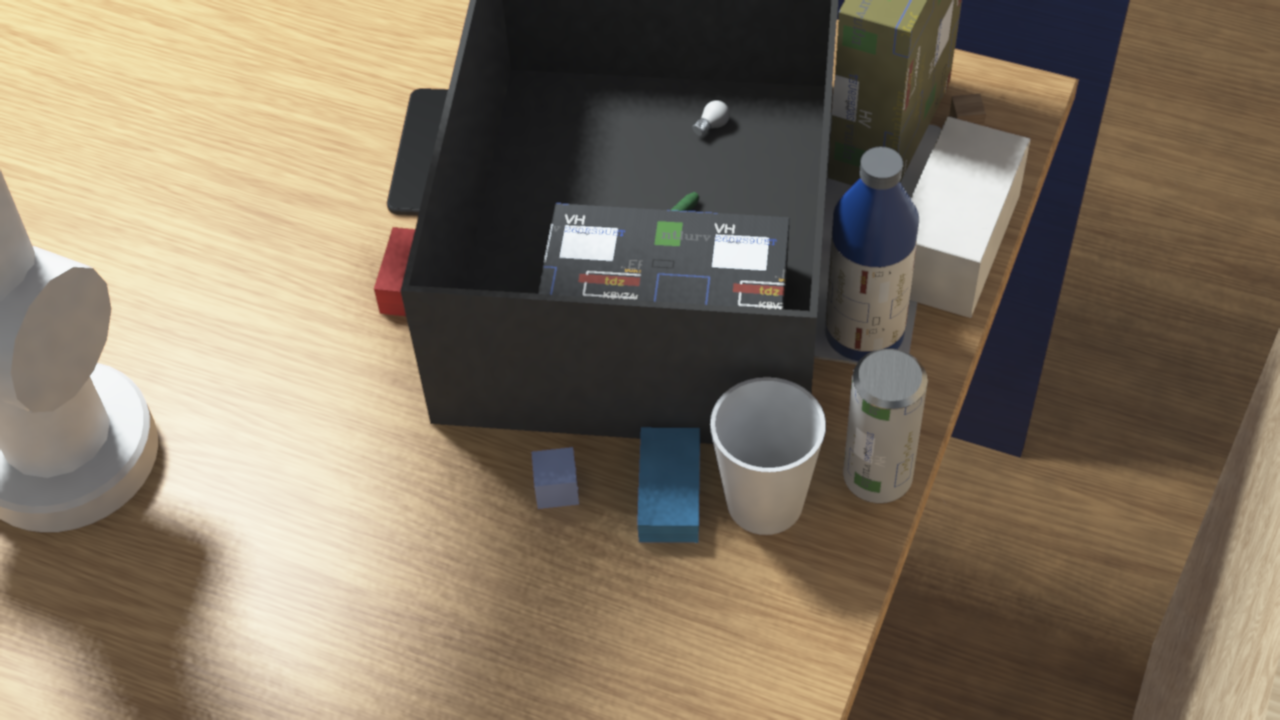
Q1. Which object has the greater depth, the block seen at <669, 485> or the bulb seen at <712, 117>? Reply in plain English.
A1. As for the block seen at <669, 485> and the bulb seen at <712, 117>, the farther away is the bulb.

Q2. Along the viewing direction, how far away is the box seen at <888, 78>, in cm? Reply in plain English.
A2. In this image, the depth of the box seen at <888, 78> is roughly 148 centimetres.

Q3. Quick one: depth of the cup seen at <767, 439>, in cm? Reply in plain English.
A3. From where the picture was taken, the cup seen at <767, 439> is about 139 centimetres away.

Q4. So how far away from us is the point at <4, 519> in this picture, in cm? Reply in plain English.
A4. The camera depth at the point at <4, 519> is 142 centimetres.

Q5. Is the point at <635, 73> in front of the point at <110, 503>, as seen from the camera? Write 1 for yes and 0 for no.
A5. 0

